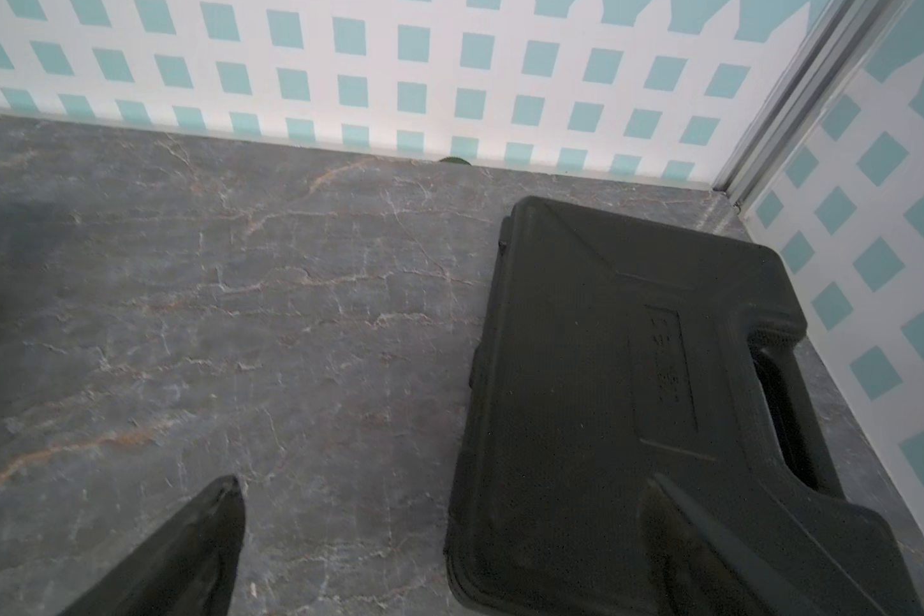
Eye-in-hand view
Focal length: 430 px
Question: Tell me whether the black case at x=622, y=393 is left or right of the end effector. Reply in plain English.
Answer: The answer is right.

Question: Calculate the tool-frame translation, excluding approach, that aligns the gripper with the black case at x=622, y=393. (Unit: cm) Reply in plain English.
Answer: The gripper should go 8.9 cm right and 6.2 cm down.

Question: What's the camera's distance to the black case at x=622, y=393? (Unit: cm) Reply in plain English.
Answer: I'd say 21.7 cm.

